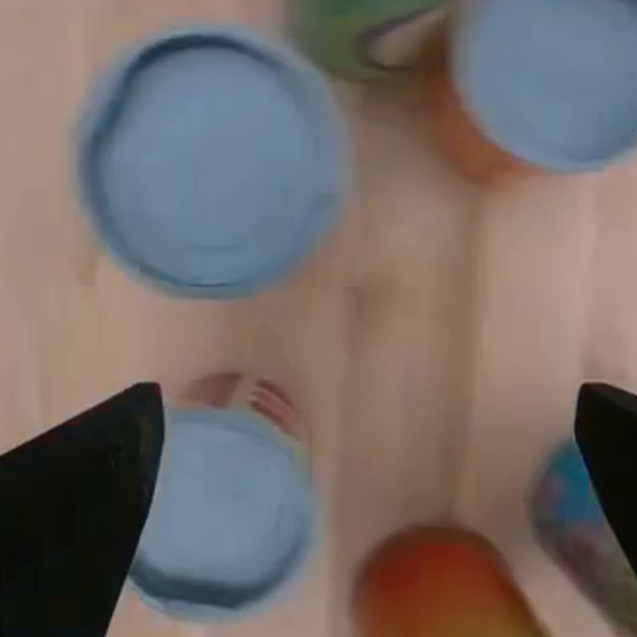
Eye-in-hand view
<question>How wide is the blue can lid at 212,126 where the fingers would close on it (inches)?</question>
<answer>2.4 inches</answer>
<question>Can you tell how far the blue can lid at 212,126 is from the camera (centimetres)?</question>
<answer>14.8 centimetres</answer>
